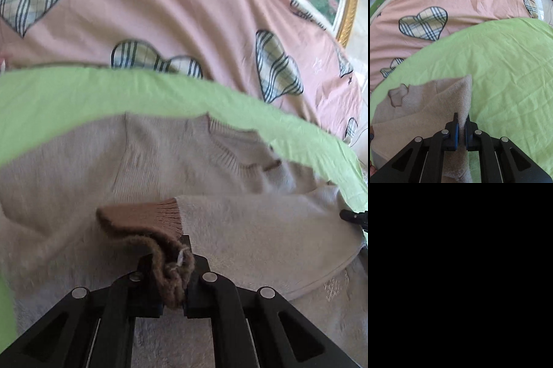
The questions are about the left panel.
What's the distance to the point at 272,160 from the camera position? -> About 25.7 cm from the camera.
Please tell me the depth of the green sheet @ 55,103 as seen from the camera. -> 18.7 cm or so.
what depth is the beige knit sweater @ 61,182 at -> The camera is 12.8 cm from the beige knit sweater @ 61,182.
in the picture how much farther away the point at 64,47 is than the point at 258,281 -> Depth difference is 9.2 cm.
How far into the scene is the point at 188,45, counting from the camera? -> Looks like 29.4 cm.
